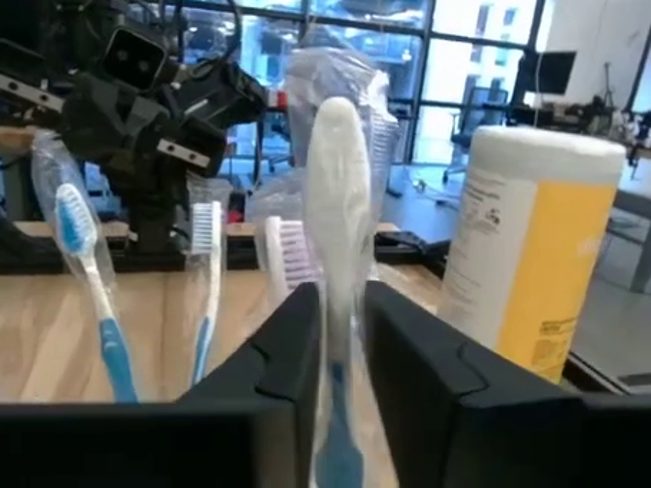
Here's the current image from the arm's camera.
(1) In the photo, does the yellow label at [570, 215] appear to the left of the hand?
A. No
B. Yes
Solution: A
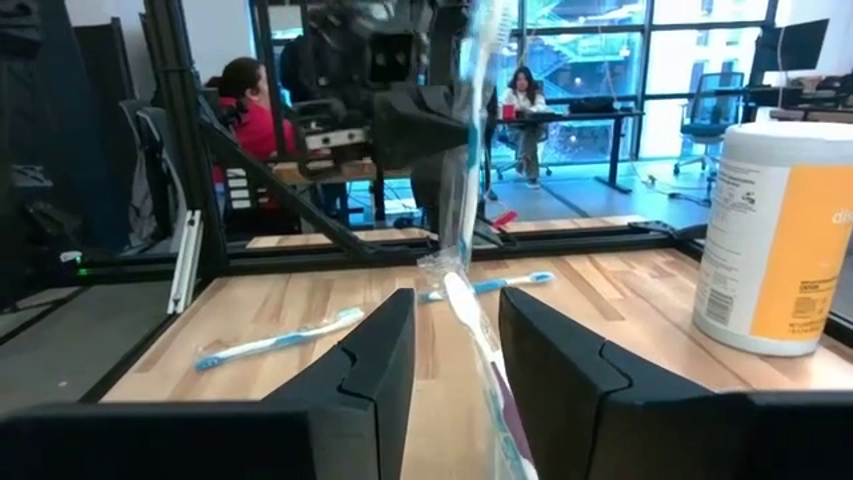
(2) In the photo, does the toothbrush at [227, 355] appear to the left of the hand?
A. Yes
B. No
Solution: A
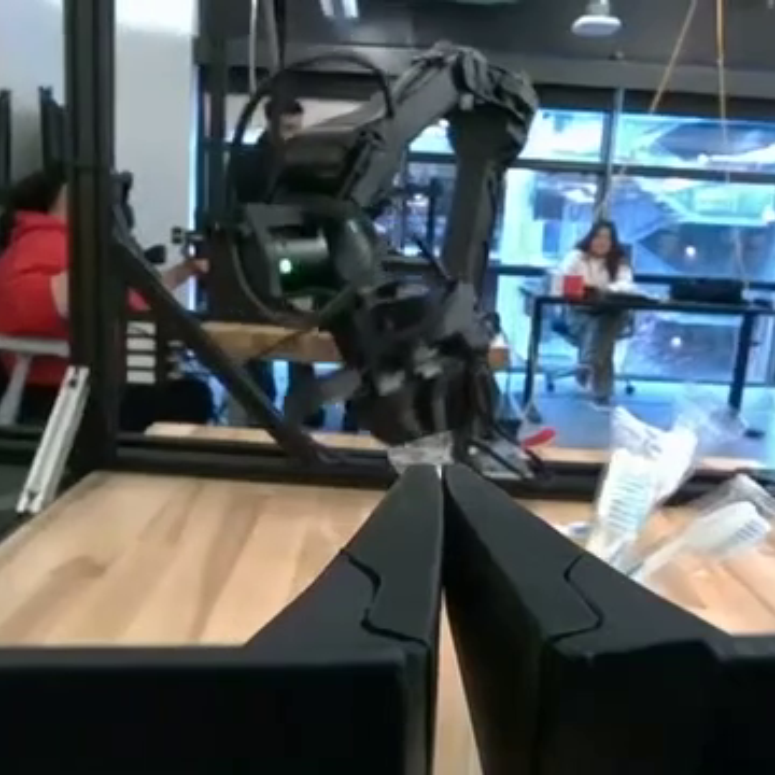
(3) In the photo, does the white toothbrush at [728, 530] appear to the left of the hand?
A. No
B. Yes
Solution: A
